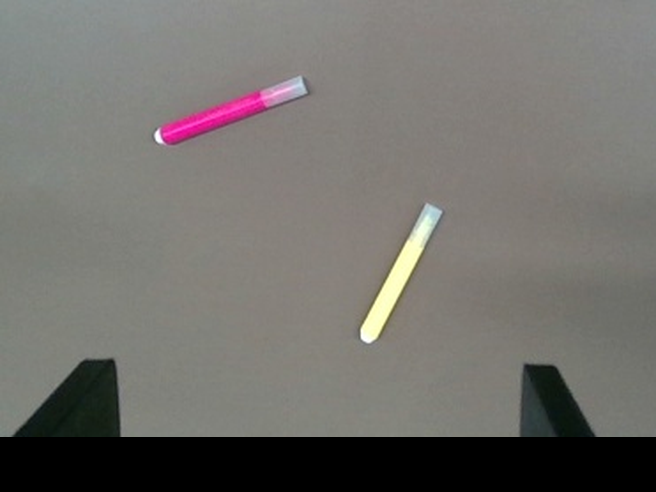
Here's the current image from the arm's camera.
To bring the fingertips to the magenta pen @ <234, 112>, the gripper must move ten centimetres to the left, three centimetres up and forty-one centimetres forward.
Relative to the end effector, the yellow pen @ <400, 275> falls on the right.
